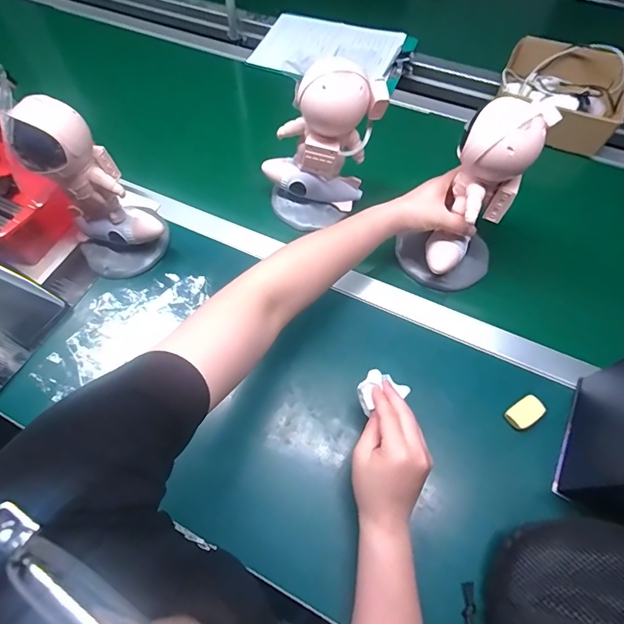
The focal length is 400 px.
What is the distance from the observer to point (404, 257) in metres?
0.607

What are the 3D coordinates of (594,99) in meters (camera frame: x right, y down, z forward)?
(0.483, -0.367, 0.699)

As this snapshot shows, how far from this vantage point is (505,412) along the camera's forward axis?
0.495 m

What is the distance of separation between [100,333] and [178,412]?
1.002 ft

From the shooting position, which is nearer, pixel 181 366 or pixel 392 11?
pixel 181 366

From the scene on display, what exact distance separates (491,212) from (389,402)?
271 millimetres

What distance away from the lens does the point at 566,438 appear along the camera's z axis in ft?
1.583

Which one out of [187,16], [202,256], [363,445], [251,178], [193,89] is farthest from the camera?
[251,178]

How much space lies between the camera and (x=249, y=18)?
884 mm

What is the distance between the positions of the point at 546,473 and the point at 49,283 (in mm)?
683

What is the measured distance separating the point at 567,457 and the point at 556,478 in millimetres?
27

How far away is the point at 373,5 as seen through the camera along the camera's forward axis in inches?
42.87

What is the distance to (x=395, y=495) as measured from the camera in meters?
0.375

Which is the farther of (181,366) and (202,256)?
(202,256)

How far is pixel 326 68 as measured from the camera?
1.472ft

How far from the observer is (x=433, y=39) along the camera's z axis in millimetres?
1169

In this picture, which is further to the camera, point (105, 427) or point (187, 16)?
point (187, 16)

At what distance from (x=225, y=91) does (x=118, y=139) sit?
34.2 centimetres

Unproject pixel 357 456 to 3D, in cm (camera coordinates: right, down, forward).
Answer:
(4.4, 14.4, 40.6)

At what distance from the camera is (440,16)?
1124 millimetres

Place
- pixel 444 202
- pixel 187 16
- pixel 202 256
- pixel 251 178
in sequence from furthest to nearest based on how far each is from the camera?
1. pixel 251 178
2. pixel 187 16
3. pixel 202 256
4. pixel 444 202

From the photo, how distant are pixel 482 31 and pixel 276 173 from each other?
0.984 meters

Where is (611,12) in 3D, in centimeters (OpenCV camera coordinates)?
(74.9, -75.4, 101.6)
